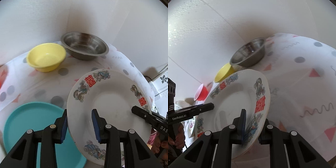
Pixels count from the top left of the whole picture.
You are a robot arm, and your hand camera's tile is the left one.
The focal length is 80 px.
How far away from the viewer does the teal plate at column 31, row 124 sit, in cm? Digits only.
13.5
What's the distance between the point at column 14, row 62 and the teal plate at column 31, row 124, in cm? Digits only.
23.5
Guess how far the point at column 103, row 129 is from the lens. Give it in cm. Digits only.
6.8
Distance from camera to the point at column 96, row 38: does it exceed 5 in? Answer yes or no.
Yes
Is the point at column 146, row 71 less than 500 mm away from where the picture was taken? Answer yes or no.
No
